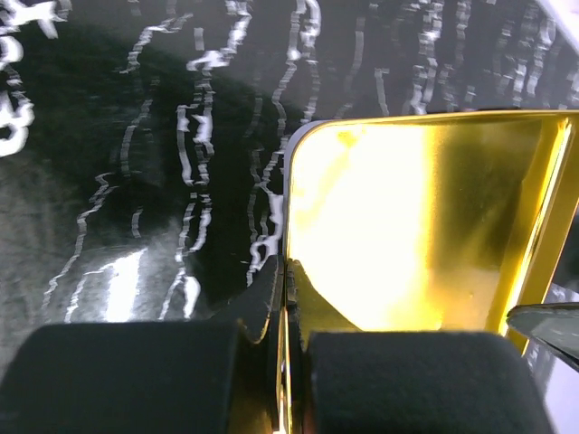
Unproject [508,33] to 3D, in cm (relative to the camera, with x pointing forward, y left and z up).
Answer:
(36.9, -23.1, 19.8)

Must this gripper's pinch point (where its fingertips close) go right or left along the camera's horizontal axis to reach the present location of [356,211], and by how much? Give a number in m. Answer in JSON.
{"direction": "right", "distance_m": 0.033}

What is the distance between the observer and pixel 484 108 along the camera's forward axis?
0.369m

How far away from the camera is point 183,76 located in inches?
7.54

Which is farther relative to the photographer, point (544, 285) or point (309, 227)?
point (544, 285)

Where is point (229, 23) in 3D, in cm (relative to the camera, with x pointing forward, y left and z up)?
(20.0, 3.5, 11.3)

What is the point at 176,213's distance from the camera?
20.4 cm

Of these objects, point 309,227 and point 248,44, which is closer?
point 309,227

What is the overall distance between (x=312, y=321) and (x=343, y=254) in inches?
3.71

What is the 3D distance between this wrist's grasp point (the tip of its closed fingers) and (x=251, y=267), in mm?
95

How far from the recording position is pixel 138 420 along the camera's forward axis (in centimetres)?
2.9

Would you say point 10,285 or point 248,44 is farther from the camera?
point 248,44

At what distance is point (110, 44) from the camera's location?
0.170m

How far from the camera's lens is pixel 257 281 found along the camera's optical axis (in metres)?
0.112

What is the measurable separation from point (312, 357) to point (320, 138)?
0.118 m

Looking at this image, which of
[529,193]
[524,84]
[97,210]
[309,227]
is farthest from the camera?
[524,84]

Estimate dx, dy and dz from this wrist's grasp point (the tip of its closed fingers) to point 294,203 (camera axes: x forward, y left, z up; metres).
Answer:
(-0.002, -0.003, 0.026)

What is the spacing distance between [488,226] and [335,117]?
0.126 meters

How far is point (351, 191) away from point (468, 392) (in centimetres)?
13.6

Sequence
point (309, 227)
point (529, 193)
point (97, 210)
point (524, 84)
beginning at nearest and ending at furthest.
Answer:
point (309, 227)
point (97, 210)
point (529, 193)
point (524, 84)

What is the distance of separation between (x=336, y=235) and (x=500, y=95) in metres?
0.333

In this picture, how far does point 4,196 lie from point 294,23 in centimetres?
18.7

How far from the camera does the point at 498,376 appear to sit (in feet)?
0.103

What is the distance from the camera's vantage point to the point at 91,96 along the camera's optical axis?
16.9 cm

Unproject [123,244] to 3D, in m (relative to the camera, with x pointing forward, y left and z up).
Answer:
(0.190, 0.091, -0.013)

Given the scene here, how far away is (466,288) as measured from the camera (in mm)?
216

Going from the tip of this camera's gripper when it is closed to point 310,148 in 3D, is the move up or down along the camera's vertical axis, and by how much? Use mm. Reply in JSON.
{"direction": "up", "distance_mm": 49}
